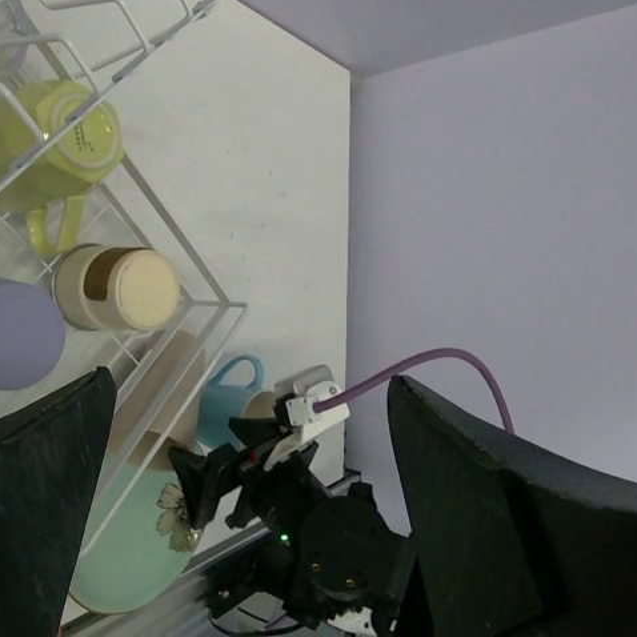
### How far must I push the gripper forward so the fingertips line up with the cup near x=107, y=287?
18.9 cm

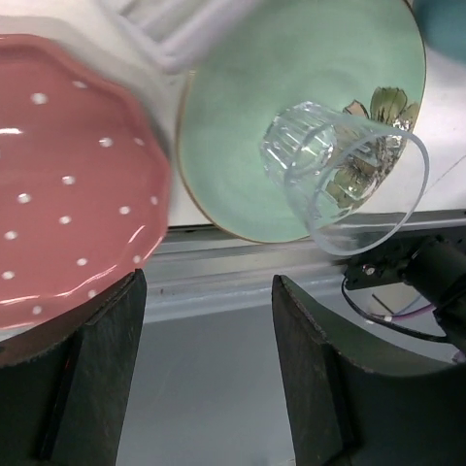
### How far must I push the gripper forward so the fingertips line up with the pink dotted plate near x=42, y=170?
9.9 cm

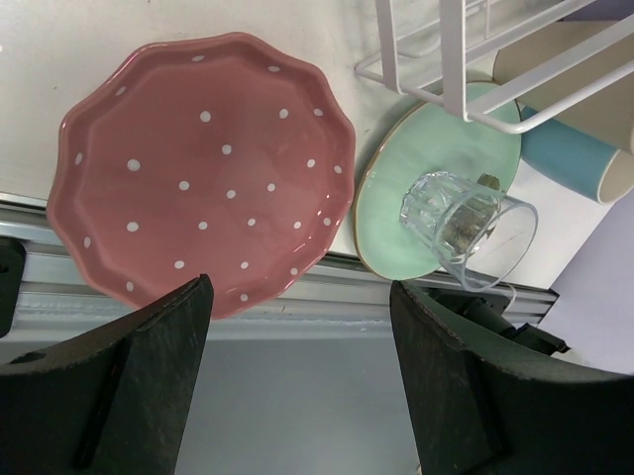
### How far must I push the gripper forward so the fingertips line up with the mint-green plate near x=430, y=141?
19.9 cm

